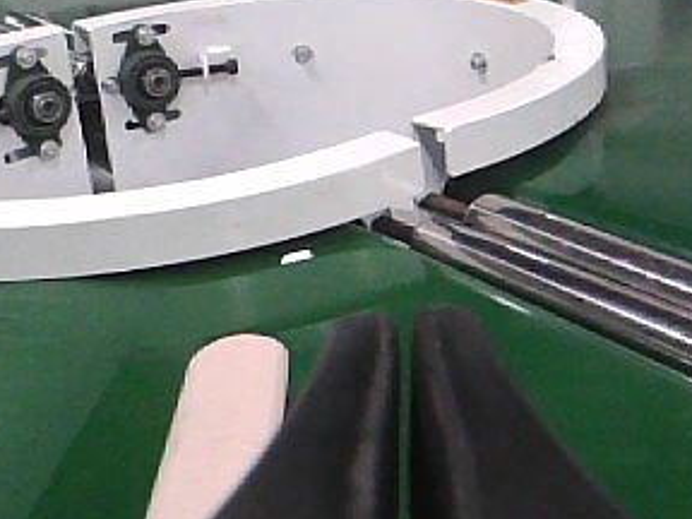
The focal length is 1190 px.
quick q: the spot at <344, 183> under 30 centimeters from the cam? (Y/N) N
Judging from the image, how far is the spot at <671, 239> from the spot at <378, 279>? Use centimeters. Estimated: 16 centimeters.
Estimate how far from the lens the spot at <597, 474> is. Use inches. Close to 18 inches.
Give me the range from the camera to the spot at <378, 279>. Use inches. Roughly 24 inches.
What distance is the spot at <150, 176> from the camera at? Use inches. I'd estimate 46 inches.
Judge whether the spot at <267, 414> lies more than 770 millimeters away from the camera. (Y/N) N
